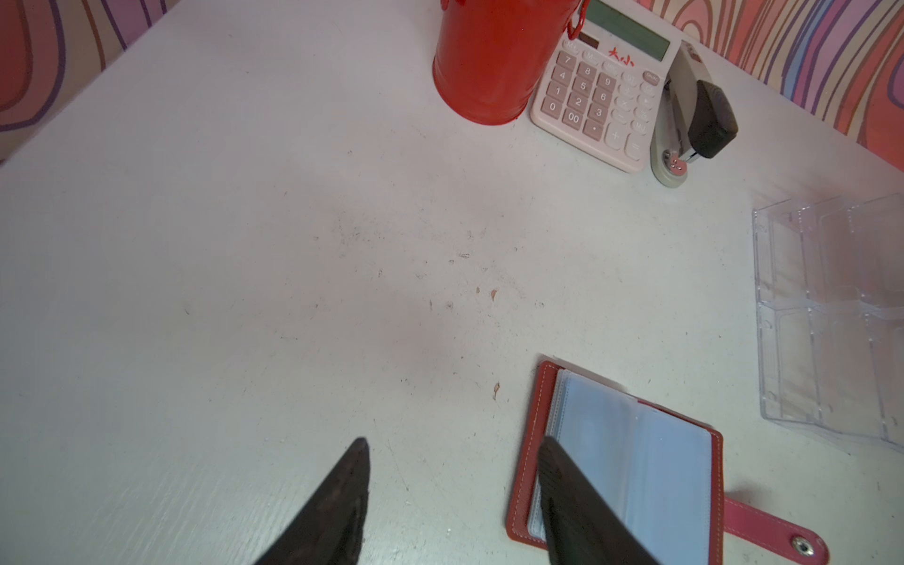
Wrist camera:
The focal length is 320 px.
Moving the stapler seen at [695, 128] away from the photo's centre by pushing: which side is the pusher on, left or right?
left
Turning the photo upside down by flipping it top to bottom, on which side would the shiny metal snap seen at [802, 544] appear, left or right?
right
